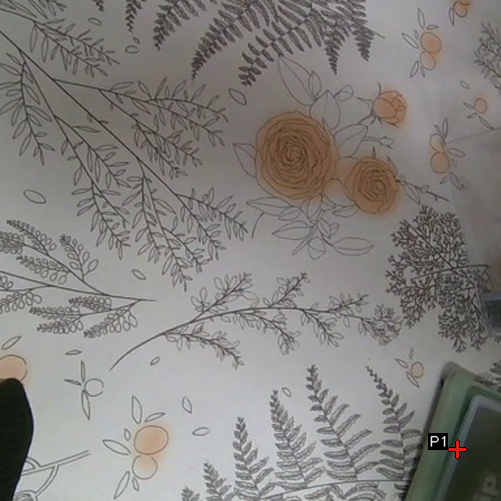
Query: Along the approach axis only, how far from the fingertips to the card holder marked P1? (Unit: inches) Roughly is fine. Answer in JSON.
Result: {"value_in": 4}
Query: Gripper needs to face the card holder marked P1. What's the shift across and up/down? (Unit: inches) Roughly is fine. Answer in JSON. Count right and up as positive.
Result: {"right_in": 4, "up_in": -5}
